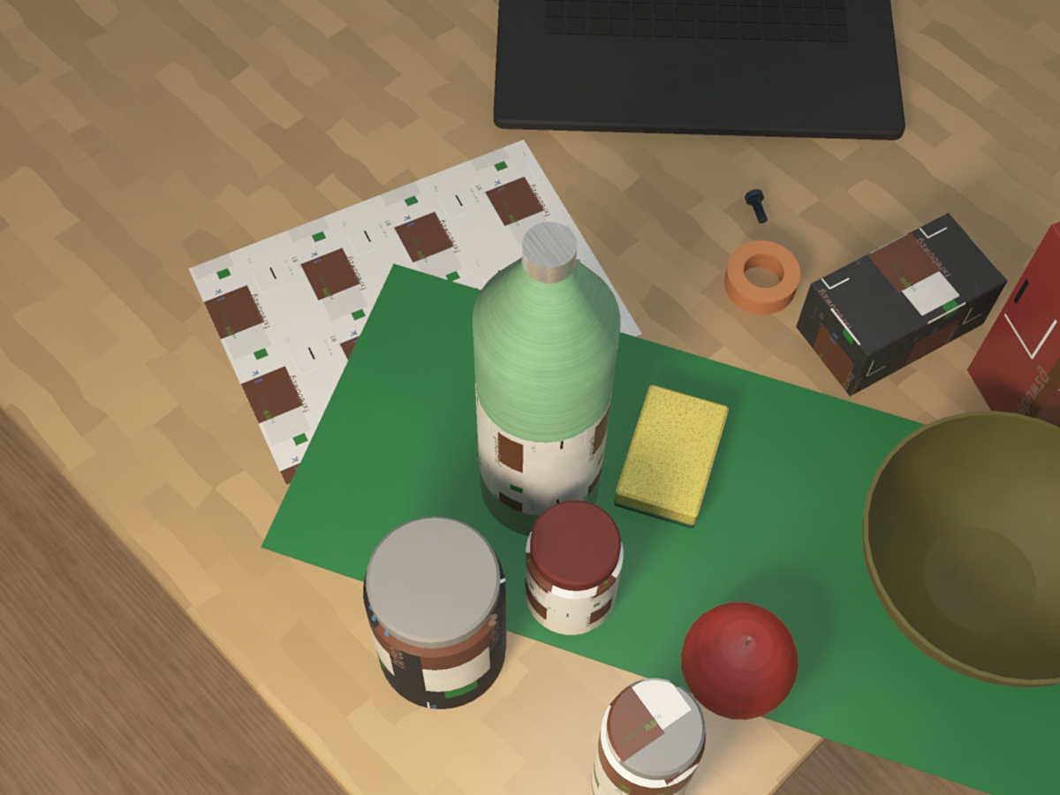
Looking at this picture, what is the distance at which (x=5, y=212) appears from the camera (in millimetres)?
1161

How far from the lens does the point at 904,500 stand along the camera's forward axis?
3.353 feet

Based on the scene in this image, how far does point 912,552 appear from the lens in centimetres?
102.3

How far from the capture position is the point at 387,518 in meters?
1.038

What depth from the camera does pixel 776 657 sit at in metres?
0.923

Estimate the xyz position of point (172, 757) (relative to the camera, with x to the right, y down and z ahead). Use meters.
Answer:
(-0.414, 0.417, 1.655)

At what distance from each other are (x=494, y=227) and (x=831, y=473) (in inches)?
13.17

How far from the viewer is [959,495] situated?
1.037 metres

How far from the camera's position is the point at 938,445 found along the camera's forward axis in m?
1.016

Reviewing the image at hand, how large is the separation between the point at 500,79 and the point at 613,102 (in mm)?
99

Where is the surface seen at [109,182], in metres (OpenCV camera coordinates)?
(-0.347, -0.177, 1.176)

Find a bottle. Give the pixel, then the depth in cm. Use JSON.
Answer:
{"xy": [542, 379], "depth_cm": 82.5}

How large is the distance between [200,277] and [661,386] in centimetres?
37.4

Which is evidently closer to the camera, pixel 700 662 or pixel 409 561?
pixel 409 561

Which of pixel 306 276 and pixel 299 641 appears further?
pixel 306 276

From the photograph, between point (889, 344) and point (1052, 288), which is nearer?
point (1052, 288)

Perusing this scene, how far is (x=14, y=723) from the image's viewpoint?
167.2 cm

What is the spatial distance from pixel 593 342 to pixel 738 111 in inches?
17.91
